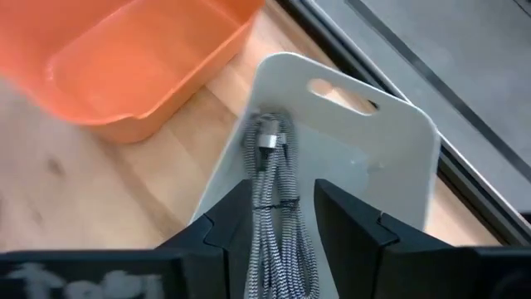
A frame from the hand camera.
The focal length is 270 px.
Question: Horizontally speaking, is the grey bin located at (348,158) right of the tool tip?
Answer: Yes

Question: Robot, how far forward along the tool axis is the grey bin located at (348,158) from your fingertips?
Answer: Roughly 0.141 meters

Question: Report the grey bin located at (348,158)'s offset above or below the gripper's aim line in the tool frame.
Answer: Down 0.043 meters

